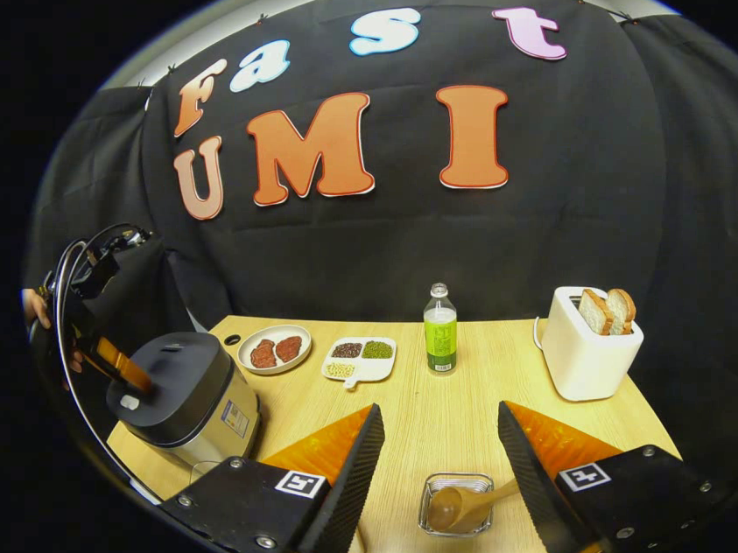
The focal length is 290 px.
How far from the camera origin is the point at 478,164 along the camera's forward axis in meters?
0.557

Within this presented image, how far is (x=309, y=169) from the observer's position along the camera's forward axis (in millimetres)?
668

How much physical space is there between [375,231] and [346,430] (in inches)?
24.63

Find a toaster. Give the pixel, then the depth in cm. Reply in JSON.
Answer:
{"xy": [587, 346], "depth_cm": 30.4}

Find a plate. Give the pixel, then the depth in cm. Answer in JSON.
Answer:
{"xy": [274, 350], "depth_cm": 68.3}

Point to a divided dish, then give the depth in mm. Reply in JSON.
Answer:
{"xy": [360, 359], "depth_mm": 604}

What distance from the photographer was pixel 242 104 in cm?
57.9

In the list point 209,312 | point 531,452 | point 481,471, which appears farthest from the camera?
point 209,312

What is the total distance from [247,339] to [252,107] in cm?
72.5

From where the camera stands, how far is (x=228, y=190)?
751mm

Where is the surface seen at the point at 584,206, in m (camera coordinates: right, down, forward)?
(0.507, -0.204, 0.506)

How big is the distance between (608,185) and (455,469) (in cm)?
75.9

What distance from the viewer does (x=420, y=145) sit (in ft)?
1.882

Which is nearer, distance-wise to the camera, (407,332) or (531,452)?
(531,452)

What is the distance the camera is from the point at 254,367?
607 mm

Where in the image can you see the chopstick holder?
(455,504)

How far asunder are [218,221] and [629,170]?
1204 mm

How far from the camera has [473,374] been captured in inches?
19.69

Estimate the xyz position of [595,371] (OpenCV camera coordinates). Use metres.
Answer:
(0.341, 0.172, 0.302)

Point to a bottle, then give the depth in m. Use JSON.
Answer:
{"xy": [440, 329], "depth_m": 0.476}

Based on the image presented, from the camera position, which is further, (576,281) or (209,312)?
(209,312)

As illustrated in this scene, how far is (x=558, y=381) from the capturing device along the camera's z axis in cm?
37.2

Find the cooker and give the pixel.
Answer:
[181, 395]
